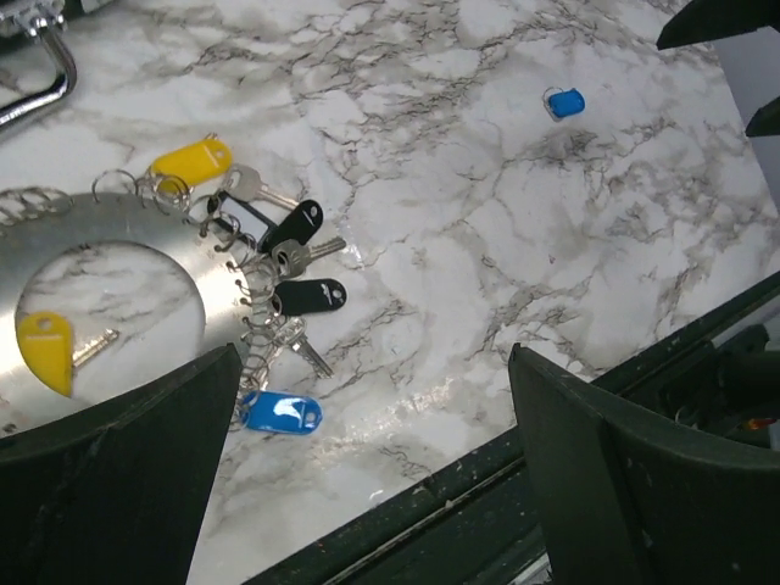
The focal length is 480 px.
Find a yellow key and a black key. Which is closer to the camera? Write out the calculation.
Yellow key: pixel (44, 334), depth ≈ 23.1 cm
Black key: pixel (321, 295), depth ≈ 30.1 cm
Depths: 23.1 < 30.1
Closer to the camera: yellow key
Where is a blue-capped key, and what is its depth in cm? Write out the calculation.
Pixel: (274, 411)
Opposite edges: (249, 410), (322, 416)
Apparent size = sqrt((322 - 249)^2 + (416 - 410)^2) = 73 px
True size ≈ 4.4 cm
Distance = focal length * true size / apparent size = 480 * 4.4 / 73 = 28.9 cm
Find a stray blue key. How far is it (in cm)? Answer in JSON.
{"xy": [564, 104], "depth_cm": 44.3}
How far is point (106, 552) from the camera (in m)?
0.082
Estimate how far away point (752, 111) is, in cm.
61.8
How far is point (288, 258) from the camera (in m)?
0.294
